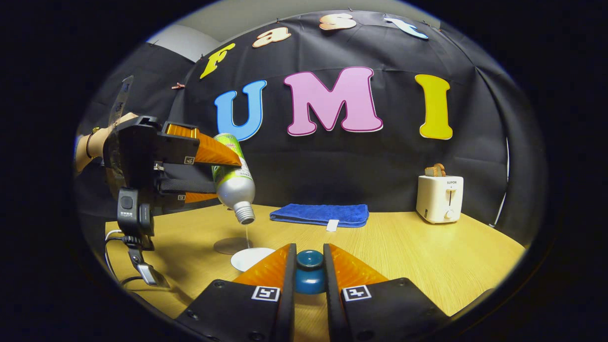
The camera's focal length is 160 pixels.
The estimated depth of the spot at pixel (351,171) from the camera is 58.6 cm.
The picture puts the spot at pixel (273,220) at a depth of 55.0 cm.
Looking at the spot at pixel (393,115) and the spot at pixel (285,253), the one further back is the spot at pixel (393,115).
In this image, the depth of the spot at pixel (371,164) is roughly 55.2 cm.
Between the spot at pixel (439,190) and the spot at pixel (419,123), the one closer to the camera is the spot at pixel (439,190).
